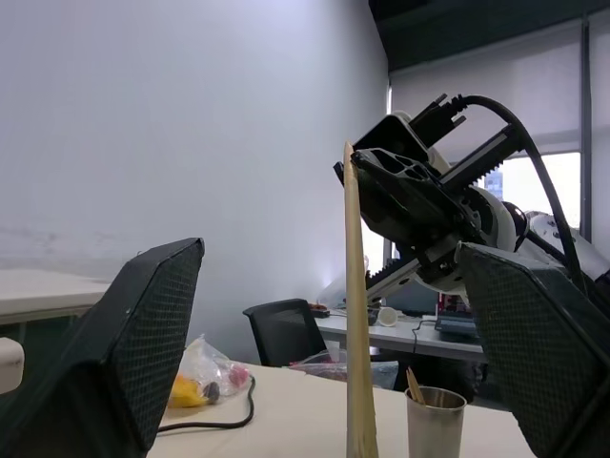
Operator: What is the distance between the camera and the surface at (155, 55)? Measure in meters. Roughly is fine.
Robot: 0.85 meters.
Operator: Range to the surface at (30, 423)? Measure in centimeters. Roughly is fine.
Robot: 5 centimeters.
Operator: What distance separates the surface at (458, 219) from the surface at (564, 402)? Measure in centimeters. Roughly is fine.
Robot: 15 centimeters.
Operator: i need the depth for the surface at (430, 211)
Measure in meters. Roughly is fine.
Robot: 0.19 meters.
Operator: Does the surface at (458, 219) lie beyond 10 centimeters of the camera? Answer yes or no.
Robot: Yes.
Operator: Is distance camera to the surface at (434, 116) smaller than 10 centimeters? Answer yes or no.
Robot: No.
